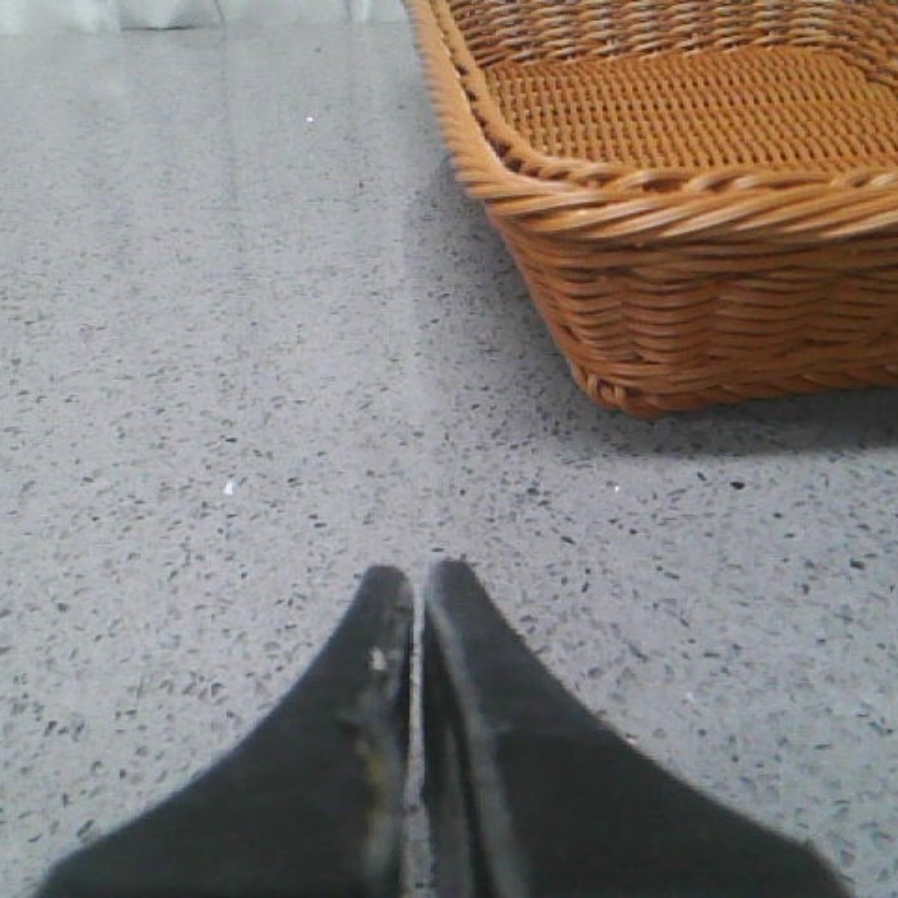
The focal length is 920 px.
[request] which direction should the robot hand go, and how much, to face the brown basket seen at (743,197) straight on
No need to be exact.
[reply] 0.06 metres right; 0.05 metres up
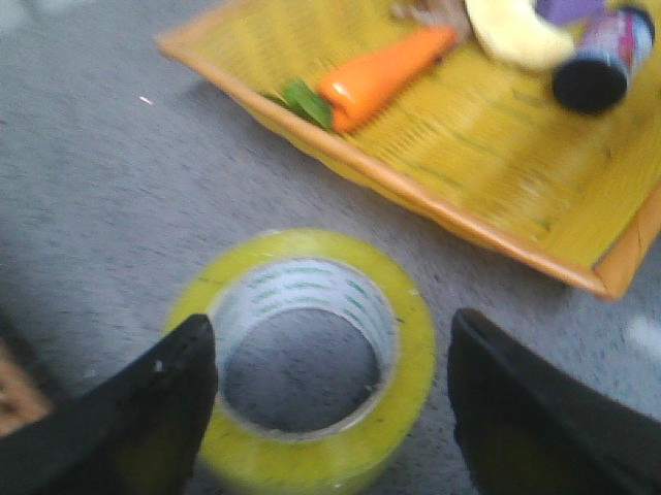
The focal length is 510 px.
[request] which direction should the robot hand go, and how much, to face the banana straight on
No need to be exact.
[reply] 0.14 metres right; 0.07 metres up
